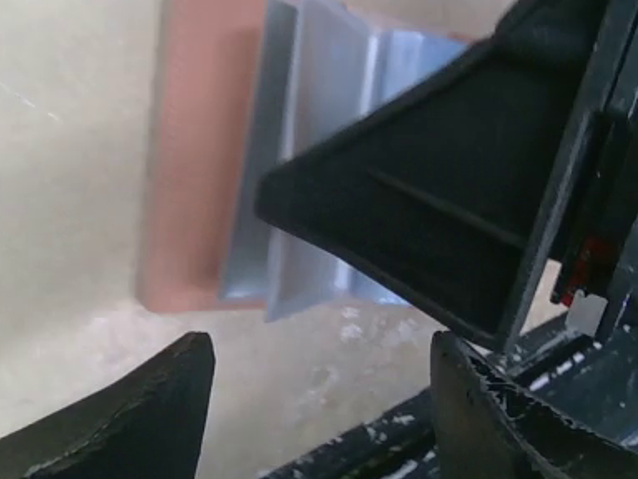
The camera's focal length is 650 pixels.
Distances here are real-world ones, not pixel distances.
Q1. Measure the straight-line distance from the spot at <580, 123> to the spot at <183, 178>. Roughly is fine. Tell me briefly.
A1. My estimate is 5 inches.

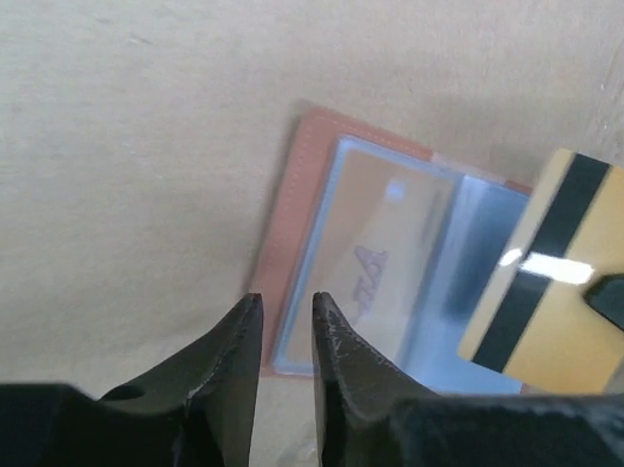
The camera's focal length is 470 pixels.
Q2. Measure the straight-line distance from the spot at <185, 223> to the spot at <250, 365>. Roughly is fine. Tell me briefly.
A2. My estimate is 2 inches.

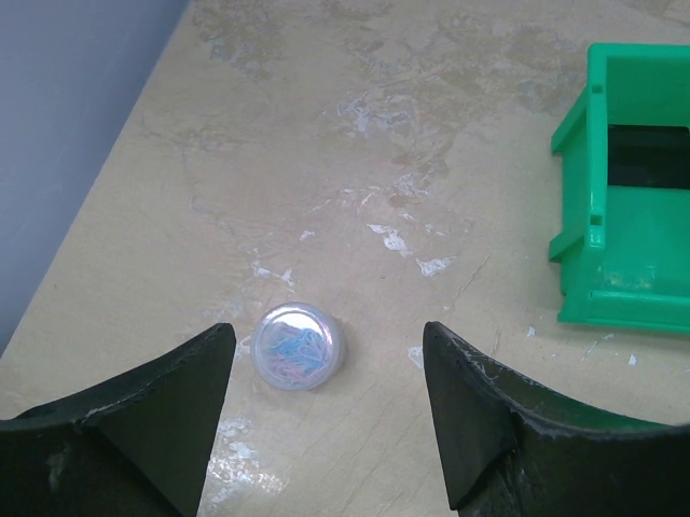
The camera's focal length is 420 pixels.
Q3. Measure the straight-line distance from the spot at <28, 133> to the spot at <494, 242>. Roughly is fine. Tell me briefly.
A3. My estimate is 16 inches.

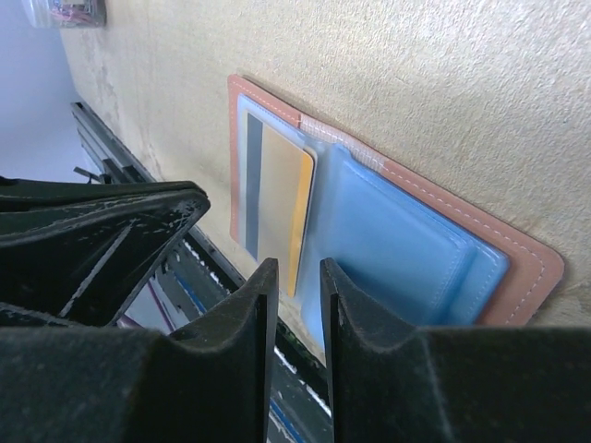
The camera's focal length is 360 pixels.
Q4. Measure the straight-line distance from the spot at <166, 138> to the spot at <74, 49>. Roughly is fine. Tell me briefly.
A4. My estimate is 13 inches.

